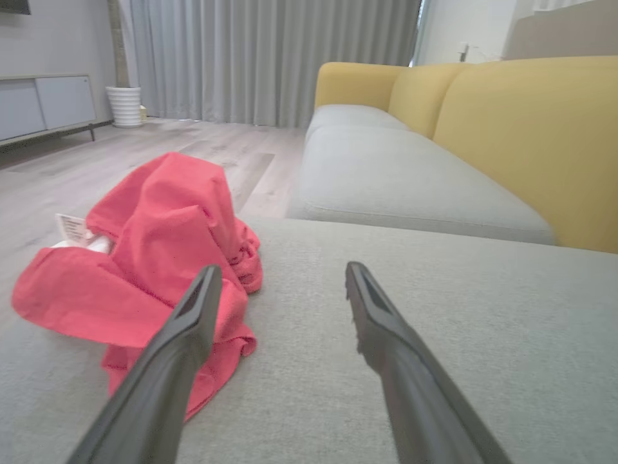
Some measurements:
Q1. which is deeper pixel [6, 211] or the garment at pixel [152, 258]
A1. pixel [6, 211]

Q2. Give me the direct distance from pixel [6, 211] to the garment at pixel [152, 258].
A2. 155.3 cm

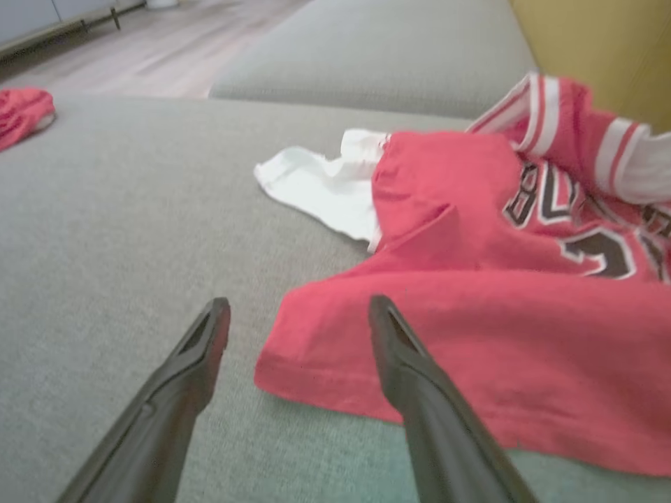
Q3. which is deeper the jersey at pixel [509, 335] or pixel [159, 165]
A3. pixel [159, 165]

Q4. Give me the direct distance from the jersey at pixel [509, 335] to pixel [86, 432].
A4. 19.5 cm

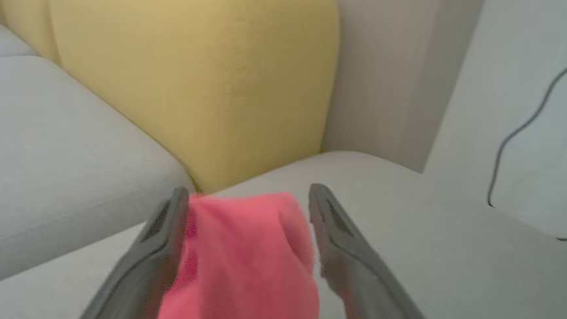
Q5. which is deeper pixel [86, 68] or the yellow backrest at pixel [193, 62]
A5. pixel [86, 68]

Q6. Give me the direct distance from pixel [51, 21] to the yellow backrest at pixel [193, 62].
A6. 106.4 cm

